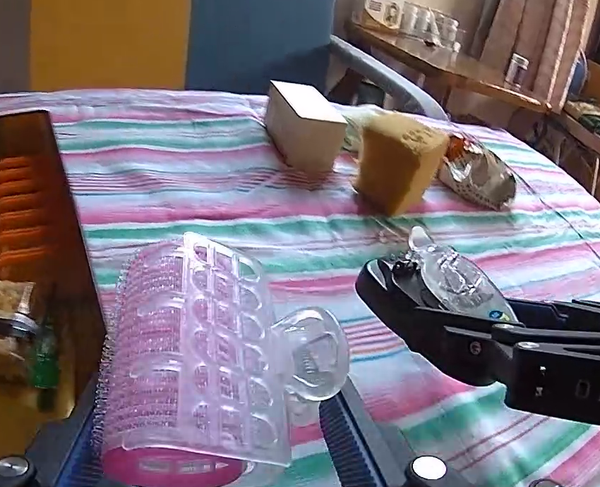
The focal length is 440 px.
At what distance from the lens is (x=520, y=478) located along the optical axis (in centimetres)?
18.5

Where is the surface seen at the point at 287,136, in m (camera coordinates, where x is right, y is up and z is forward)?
(-0.010, 0.099, 0.395)

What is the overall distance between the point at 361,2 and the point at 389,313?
4.329 feet

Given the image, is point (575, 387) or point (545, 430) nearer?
point (575, 387)

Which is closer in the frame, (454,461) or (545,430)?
(454,461)

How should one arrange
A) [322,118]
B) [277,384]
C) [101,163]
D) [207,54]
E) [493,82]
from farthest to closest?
[493,82]
[207,54]
[322,118]
[101,163]
[277,384]

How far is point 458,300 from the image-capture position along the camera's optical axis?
19.6 cm

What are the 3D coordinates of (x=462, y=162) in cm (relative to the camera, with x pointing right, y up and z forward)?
(17.1, 8.4, 42.7)

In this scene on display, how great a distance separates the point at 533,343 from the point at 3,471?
0.163 m

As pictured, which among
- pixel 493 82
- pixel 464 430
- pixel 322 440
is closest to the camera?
pixel 322 440

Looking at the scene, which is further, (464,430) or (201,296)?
(464,430)

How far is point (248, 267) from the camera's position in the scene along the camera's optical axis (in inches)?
4.85

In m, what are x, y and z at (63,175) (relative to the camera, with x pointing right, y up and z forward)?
(-0.127, 0.039, 0.209)

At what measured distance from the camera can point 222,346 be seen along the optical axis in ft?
0.333

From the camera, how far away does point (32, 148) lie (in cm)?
27.6

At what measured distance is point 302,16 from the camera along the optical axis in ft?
3.212

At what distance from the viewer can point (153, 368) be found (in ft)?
0.298

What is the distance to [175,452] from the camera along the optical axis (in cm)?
8.3

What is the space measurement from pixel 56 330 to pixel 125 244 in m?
0.091

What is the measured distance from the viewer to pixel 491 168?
0.420m

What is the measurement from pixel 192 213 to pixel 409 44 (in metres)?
1.132

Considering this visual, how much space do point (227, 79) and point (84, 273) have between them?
0.908 metres

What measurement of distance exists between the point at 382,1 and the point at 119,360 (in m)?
1.430
